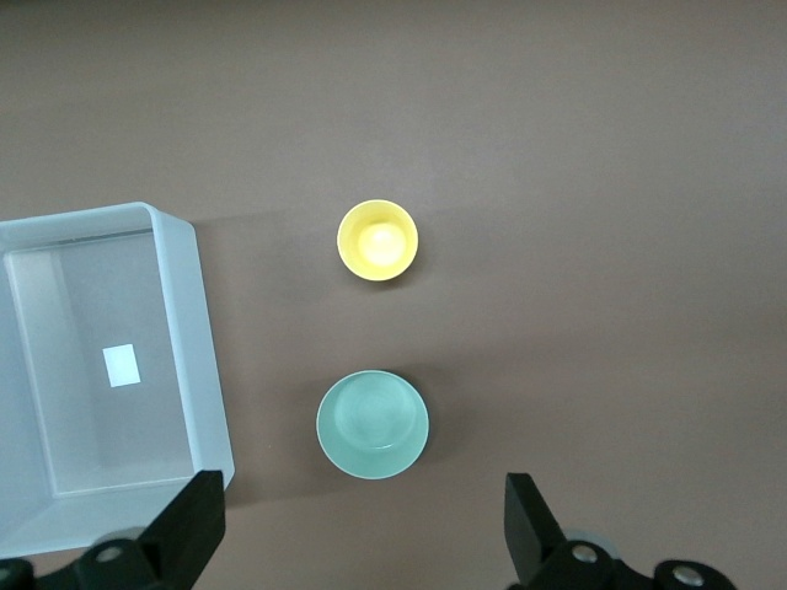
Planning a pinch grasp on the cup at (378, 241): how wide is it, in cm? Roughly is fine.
8

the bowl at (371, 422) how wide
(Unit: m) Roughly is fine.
0.12

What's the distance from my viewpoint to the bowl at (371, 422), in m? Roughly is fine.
0.54

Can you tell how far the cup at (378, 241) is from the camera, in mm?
518

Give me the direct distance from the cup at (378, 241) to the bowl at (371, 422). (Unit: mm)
203

